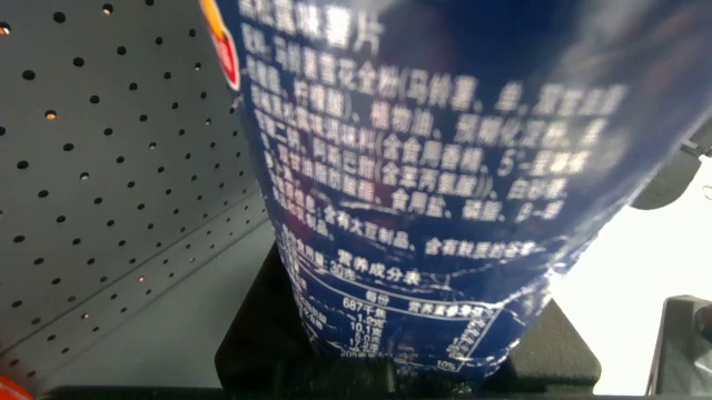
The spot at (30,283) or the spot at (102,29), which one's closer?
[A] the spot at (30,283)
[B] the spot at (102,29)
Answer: [B] the spot at (102,29)
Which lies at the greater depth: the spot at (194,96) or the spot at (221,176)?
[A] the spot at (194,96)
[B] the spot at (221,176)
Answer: [B] the spot at (221,176)
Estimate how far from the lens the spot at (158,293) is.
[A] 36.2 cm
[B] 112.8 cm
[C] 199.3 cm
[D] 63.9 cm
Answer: [A] 36.2 cm
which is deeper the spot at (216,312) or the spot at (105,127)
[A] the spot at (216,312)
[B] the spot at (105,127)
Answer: [A] the spot at (216,312)
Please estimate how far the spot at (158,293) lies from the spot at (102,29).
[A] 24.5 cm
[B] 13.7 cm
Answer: [A] 24.5 cm
